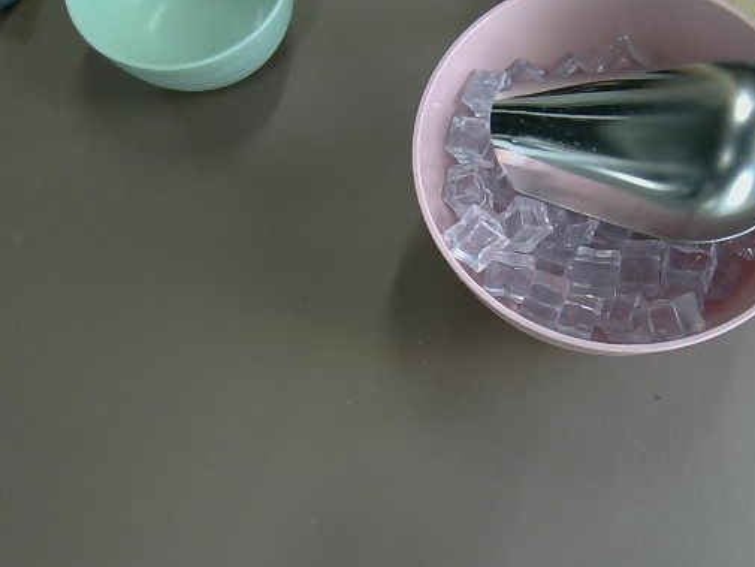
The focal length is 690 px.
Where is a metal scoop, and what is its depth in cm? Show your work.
Pixel: (689, 153)
Endpoints: (714, 65), (735, 235)
Size in pixels = √((735 - 714)² + (235 - 65)²) = 171 px
Actual size ≈ 7.8 cm
Distance from the camera = focal length × actual size / size in pixels = 690 × 7.8 / 171 = 31.5 cm
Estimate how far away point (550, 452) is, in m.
0.392
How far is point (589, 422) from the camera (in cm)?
39.5
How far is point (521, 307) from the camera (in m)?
0.363
